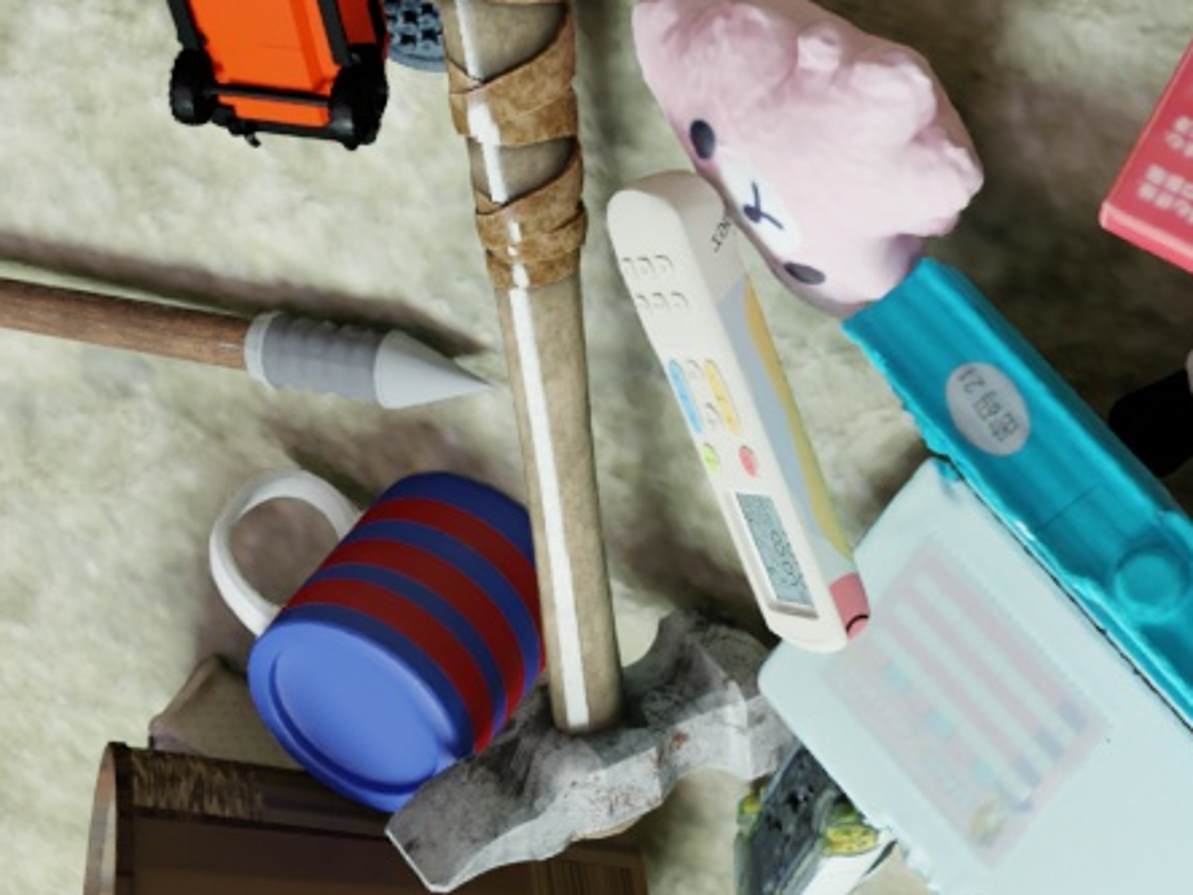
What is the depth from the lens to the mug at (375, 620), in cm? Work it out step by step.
Edge pixels: (392, 484), (392, 813)
True size parallel to the image plane ~ 10.2 cm
Apparent size = 813 - 484 = 329 px
Focal length ~ 2470 px
Depth = focal length * true size / apparent size = 2470 * 10.2 / 329 = 76.6 cm
